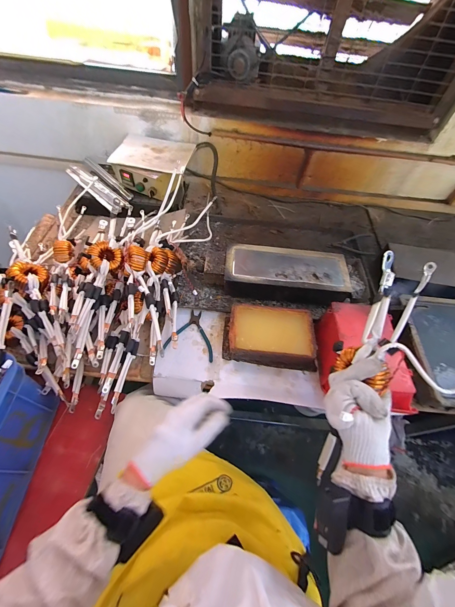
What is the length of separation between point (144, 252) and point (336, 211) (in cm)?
78.9

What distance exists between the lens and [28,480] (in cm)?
53.4

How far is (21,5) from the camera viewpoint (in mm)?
787

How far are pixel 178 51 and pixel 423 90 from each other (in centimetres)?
78.7

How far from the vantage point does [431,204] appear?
106.7cm

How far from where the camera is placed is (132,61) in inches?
33.23

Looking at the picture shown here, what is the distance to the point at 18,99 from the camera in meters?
0.90

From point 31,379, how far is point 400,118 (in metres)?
1.29

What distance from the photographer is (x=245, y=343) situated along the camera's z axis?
59.2 cm

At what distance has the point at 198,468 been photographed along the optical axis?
21.24 inches

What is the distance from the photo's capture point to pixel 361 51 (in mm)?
985

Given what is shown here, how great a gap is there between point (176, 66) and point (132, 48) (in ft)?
0.46

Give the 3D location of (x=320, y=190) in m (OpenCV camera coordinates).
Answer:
(0.391, -0.474, 1.078)

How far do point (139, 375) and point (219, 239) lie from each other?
1.654 feet

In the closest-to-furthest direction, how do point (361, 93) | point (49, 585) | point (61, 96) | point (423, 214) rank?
point (49, 585) < point (361, 93) < point (61, 96) < point (423, 214)

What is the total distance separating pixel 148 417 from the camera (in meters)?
0.55

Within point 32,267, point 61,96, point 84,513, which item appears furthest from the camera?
point 61,96

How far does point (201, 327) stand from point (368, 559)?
50.9cm

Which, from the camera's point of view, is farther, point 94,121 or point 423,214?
point 423,214

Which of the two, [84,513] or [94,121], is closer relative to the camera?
[84,513]

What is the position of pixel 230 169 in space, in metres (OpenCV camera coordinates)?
(0.012, -0.538, 1.035)

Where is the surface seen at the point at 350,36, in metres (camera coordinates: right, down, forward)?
(0.438, -0.953, 0.916)

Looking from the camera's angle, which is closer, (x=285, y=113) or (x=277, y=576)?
(x=277, y=576)
